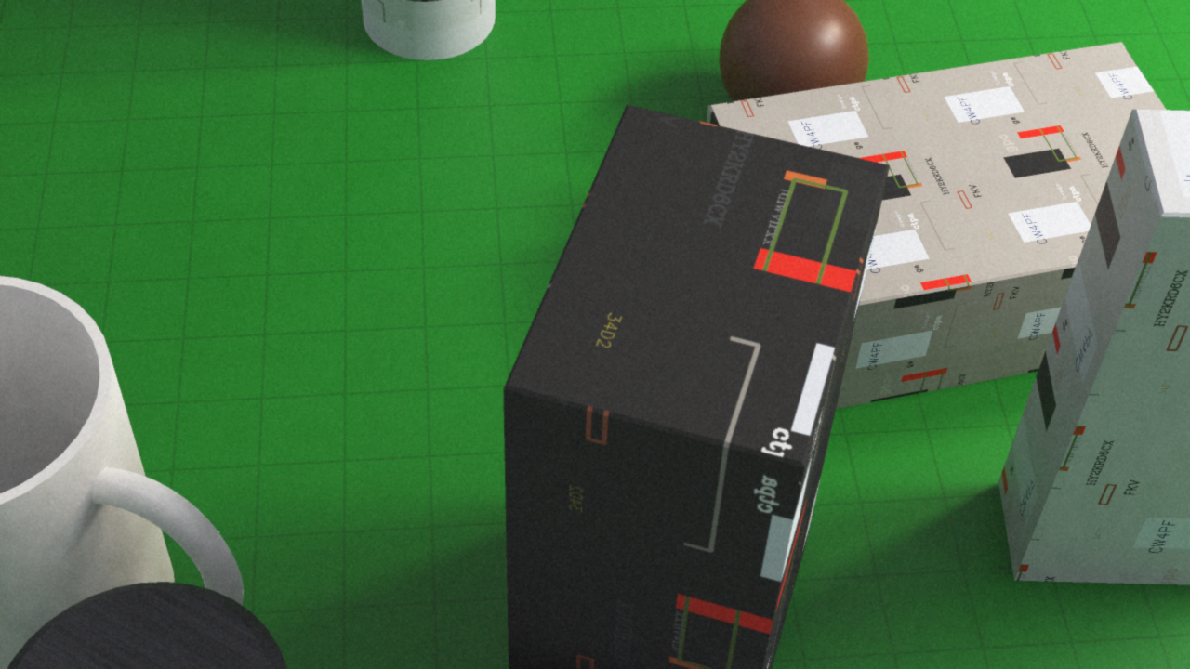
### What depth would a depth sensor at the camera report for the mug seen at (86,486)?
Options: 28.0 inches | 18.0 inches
18.0 inches

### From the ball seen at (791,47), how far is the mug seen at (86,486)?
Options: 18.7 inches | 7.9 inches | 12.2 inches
12.2 inches

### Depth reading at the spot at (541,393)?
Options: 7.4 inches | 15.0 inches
15.0 inches

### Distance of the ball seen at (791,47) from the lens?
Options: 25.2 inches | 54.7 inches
25.2 inches

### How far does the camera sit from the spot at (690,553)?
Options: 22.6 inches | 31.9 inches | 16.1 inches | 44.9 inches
16.1 inches

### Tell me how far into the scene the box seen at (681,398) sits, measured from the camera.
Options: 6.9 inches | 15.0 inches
15.0 inches

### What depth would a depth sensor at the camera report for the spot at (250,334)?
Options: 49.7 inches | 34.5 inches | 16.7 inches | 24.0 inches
24.0 inches

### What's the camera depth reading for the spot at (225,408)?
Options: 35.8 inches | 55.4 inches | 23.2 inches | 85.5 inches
23.2 inches

